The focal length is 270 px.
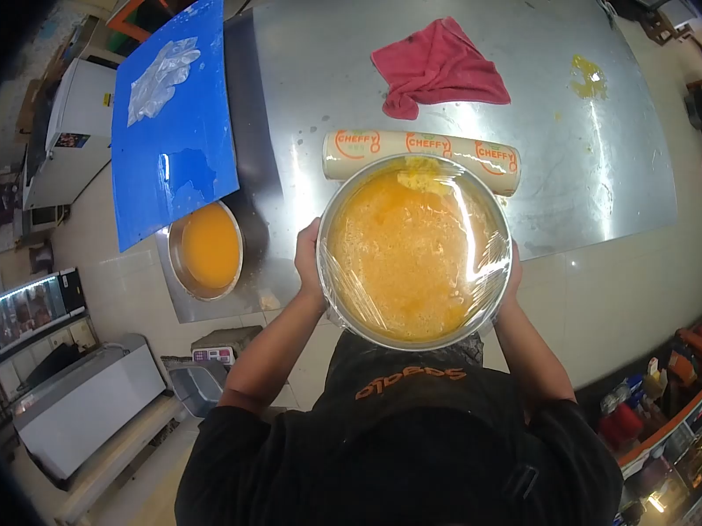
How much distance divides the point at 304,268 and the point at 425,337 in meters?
0.171

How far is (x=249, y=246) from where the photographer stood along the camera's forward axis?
54.5cm

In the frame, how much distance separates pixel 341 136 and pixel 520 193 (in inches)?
13.65

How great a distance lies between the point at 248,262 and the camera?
552mm

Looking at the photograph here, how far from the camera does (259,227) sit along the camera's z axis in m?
0.532

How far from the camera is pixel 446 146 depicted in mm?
365

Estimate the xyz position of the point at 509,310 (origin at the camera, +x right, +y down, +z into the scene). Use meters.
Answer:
(0.205, 0.062, 0.304)

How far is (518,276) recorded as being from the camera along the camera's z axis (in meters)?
0.298

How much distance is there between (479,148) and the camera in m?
0.357

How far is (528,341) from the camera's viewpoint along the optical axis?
11.47 inches

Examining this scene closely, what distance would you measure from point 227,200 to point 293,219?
0.174 metres

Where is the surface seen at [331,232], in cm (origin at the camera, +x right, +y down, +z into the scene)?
(-2.4, -3.8, 33.6)

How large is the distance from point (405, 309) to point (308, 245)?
143 mm

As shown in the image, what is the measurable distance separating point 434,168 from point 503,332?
23.8 centimetres

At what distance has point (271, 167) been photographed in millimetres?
505

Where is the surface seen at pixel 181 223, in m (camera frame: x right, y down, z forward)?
(-0.383, -0.089, 0.517)

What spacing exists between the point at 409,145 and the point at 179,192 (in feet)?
1.422

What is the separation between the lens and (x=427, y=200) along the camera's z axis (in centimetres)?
32.2
